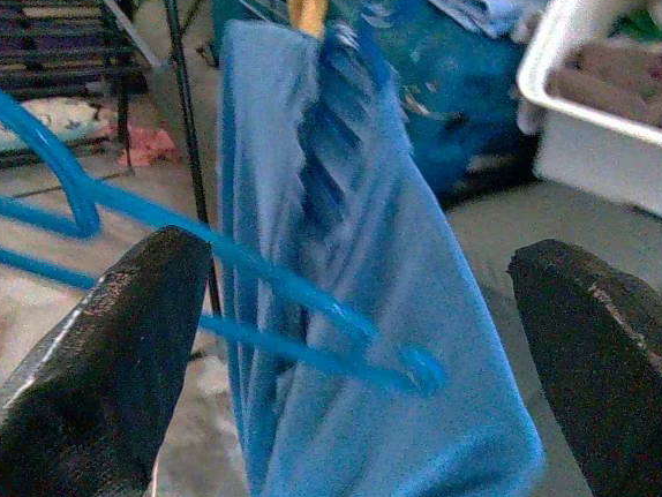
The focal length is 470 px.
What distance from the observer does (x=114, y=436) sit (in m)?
0.064

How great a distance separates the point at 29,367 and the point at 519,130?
26.76 inches

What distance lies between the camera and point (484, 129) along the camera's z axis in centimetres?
61.4

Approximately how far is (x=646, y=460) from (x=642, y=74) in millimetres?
578

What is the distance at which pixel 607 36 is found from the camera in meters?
0.600

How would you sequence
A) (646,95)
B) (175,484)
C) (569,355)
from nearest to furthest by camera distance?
(569,355), (646,95), (175,484)

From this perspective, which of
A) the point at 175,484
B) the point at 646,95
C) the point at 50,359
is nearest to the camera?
the point at 50,359

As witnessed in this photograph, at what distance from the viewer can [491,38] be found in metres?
0.555

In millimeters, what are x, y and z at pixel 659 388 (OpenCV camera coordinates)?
(43, 18, 63)

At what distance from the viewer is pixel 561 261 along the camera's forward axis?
8.9cm

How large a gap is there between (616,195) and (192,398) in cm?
76.9

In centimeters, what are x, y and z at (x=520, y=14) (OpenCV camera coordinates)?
(22.5, -27.8, 55.2)

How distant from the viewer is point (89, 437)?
0.196 ft

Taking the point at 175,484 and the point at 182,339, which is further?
the point at 175,484

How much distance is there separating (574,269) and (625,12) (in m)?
0.689

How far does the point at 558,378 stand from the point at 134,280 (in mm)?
76

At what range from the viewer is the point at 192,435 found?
2.751 feet

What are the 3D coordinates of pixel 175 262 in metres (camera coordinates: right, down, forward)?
(-0.028, 0.002, 0.083)

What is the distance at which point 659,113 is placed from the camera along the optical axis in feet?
1.611

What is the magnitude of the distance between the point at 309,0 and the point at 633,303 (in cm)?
65.1

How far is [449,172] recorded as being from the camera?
0.638 meters

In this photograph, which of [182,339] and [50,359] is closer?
[50,359]

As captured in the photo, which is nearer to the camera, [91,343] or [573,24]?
[91,343]
